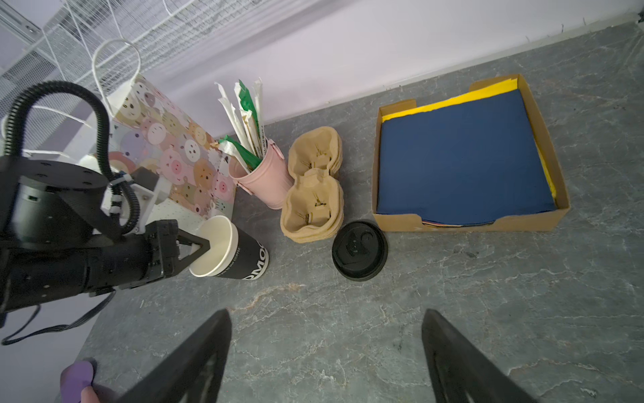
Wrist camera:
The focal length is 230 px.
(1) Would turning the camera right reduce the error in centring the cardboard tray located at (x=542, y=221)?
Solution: Yes
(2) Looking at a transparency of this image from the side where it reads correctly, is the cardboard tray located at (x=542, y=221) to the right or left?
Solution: Right
